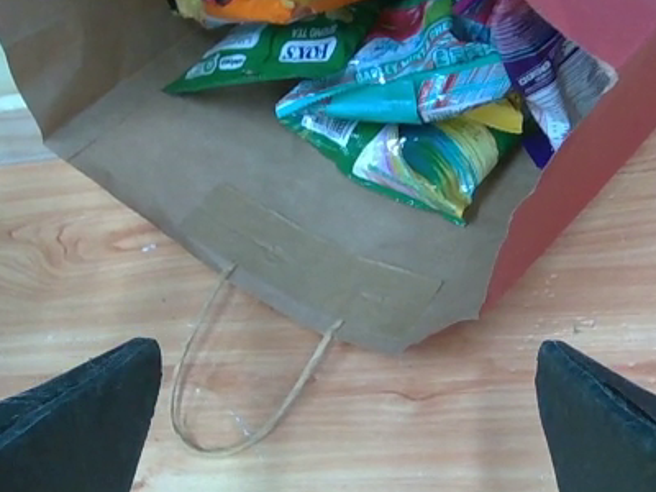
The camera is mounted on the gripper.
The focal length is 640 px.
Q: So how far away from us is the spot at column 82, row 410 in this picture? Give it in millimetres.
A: Somewhere near 113 mm.
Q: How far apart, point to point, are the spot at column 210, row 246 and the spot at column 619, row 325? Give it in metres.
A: About 0.223 m, straight-line.
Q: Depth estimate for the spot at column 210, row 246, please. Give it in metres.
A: I'd say 0.366 m.
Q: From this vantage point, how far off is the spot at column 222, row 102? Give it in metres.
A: Its depth is about 0.418 m.
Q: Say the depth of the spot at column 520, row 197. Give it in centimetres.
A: Depth: 35.4 cm.
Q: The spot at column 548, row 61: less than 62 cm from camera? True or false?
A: true
